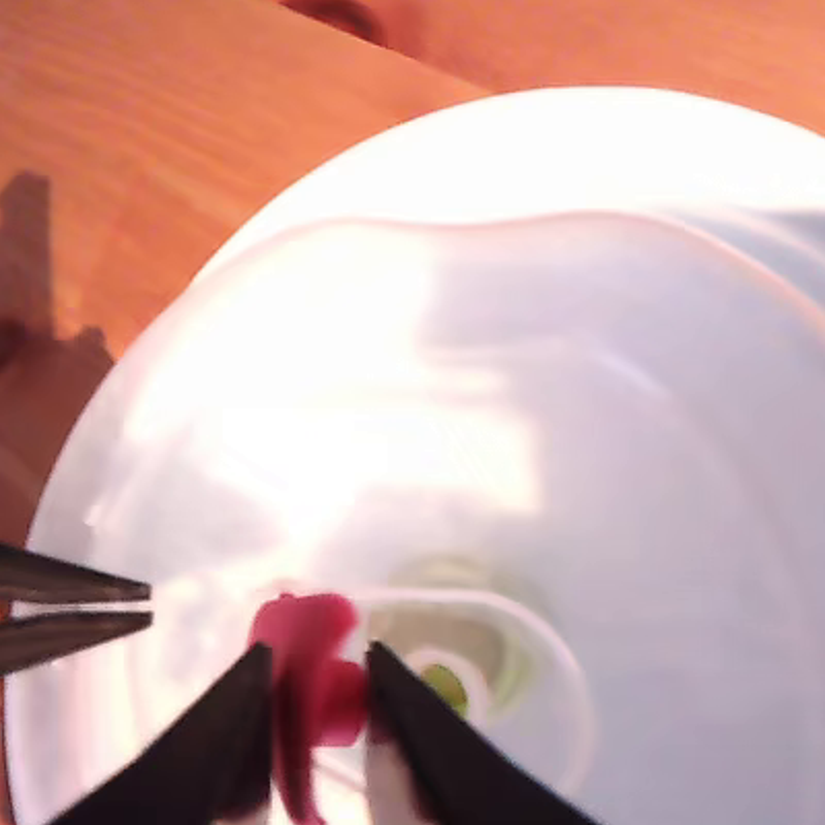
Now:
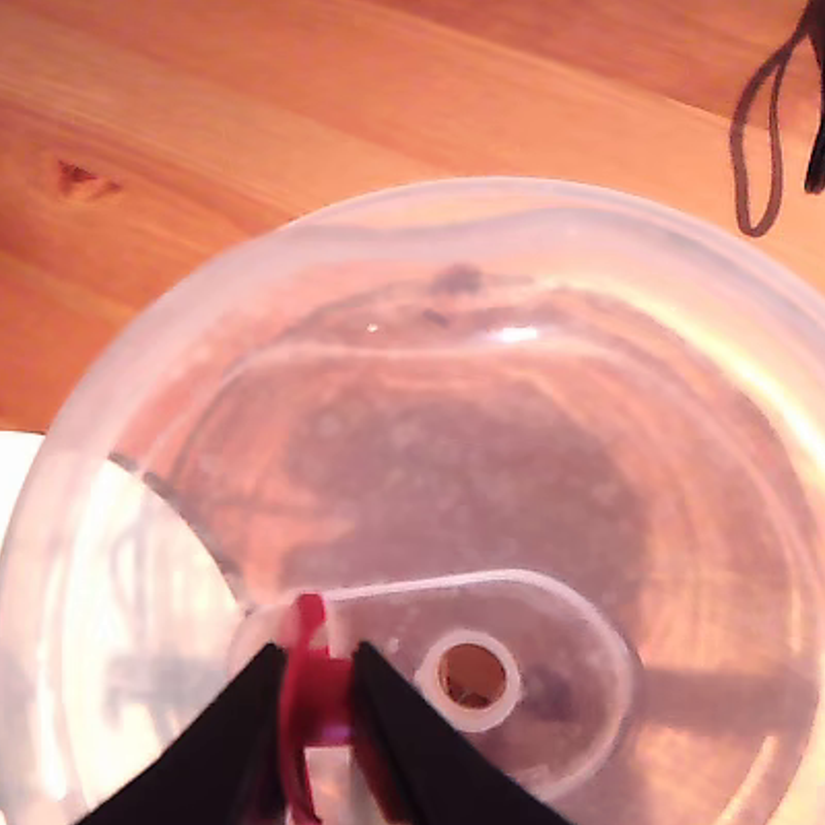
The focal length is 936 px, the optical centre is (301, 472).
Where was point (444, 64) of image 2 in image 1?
out of view
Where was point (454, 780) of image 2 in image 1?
on the gripper
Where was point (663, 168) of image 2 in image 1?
out of view
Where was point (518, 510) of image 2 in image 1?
out of view
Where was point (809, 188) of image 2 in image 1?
out of view
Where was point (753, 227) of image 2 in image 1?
out of view
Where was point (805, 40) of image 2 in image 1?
out of view
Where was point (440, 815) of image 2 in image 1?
on the gripper
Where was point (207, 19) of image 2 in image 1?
out of view
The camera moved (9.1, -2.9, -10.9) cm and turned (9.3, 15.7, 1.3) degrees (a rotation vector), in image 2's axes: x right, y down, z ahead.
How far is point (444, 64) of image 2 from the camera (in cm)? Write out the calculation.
Match in image 1: out of view, so can't triangulate
Depth ≈ 31.6 cm
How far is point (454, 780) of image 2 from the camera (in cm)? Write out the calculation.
Match in image 1: it moves with the camera, so can't triangulate
Depth ≈ 9.2 cm
